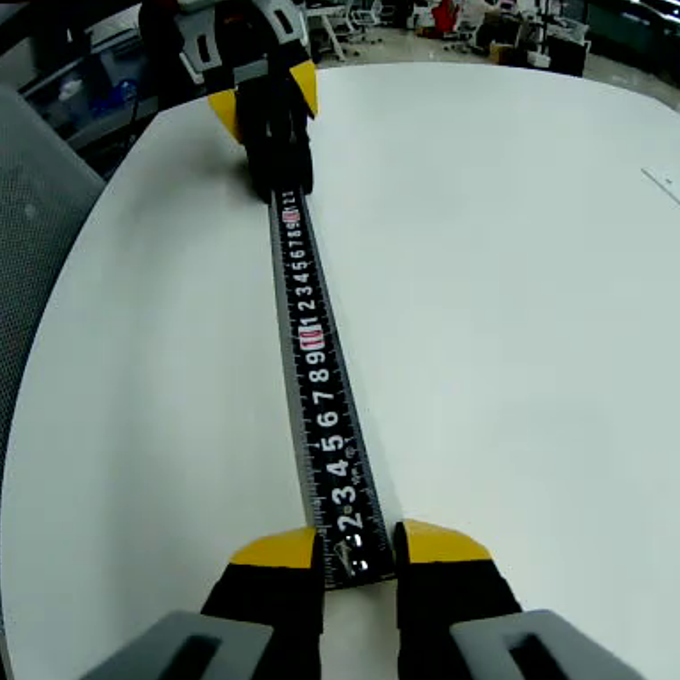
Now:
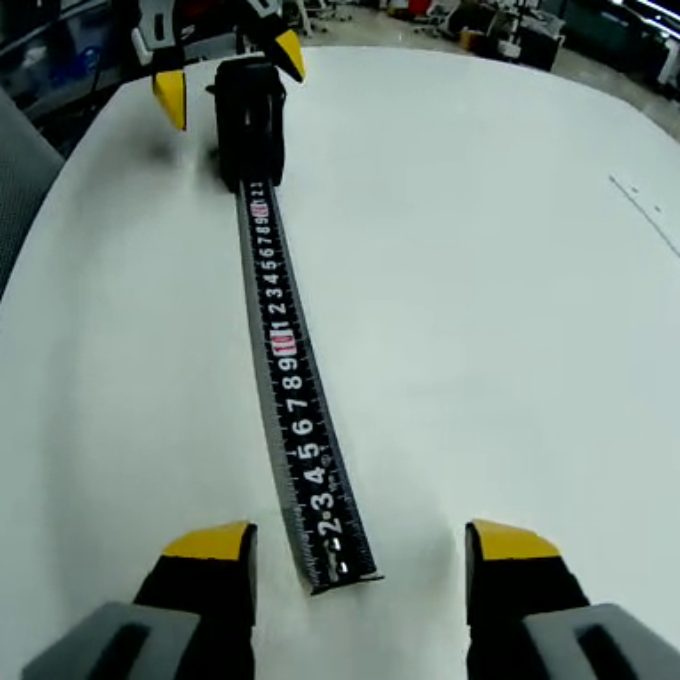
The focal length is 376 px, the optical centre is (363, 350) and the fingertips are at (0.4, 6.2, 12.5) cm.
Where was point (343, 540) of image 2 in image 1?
[364, 535]
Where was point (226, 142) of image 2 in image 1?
[251, 155]
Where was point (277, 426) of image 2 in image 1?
[301, 419]
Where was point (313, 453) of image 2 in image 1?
[337, 445]
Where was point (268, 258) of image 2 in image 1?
[299, 259]
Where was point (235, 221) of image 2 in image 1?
[267, 228]
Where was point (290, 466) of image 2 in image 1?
[312, 458]
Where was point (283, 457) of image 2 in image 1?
[305, 449]
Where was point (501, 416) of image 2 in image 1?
[544, 414]
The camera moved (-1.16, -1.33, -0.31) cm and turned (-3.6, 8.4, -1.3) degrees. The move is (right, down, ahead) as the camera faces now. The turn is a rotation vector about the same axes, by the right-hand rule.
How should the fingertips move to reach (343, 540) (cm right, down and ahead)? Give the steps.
Same point in image 1: (364, 535)
Lens distortion: significant, but it mostly cancels in the depth
With the camera's turn undone = (364, 535) rotated by (3.6, -8.4, 1.3) degrees = (305, 508)
Shift in x = 305 - 343 = -38 px
Pixels from centre = 305 - 363 = -58 px
Depth = (focal length * move right - pixels from centre * move ahead) / shift = (376 * (-1.16) - (-58) * (-0.31)) / (-38) = (-436.16 - 17.98) / (-38) = -454.14 / (-38) = 12.0 cm
Right of the camera ≈ -0.7 cm
Down from the camera ≈ 6.7 cm
Offset = (right, down, depth) - fingertips = (-0.7, 6.7, 12.0) - (0.4, 6.2, 12.5) = (-1.1, 0.5, -0.5) cm
Between the fingers? yes
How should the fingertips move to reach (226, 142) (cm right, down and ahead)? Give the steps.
Same point in image 1: (251, 155)
Lens distortion: too large to triangulate
Depth by eye ≈ 21.0 cm
Right of the camera ≈ -9.1 cm
Down from the camera ≈ -13.8 cm
Offset = (right, down, depth) - fingertips = (-9.1, -13.8, 21.0) - (0.4, 6.2, 12.5) = (-9.5, -20.0, 8.5) cm
Between the fingers? no
